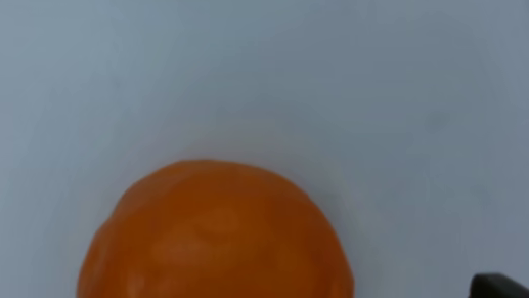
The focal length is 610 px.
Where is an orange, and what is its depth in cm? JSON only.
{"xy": [215, 273], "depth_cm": 13.6}
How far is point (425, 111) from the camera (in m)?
0.192
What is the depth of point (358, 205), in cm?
19.8
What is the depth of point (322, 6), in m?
0.188
